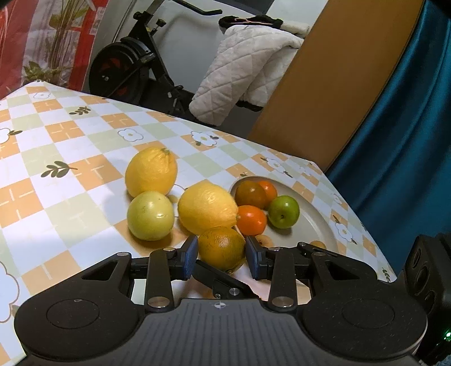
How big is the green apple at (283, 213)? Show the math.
Actual span ≈ 4.5 cm
Endpoints: (283, 195), (283, 228)
Span in the image = 228 - 195 = 33 px
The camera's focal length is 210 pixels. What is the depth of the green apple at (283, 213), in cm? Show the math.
Depth = focal length · actual span / span in the image = 210 · 4.5 / 33 = 28.6 cm
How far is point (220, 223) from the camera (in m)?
0.20
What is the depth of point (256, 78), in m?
0.75
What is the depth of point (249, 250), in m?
0.13
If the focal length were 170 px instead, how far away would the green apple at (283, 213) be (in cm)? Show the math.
Depth = focal length · actual span / span in the image = 170 · 4.5 / 33 = 23.2 cm
